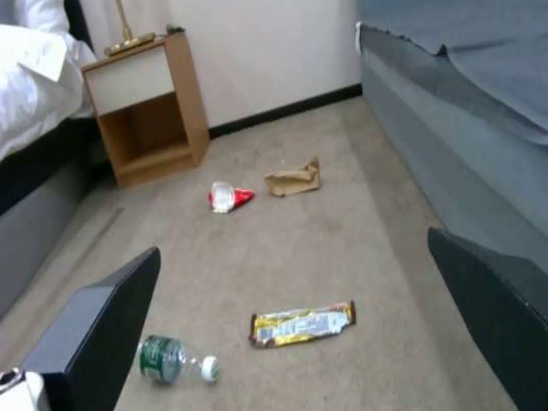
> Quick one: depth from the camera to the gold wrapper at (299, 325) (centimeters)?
65.8 cm
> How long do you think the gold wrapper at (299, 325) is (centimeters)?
20.6 cm
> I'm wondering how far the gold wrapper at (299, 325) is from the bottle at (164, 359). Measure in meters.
0.254 m
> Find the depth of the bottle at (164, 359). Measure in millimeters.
611 mm
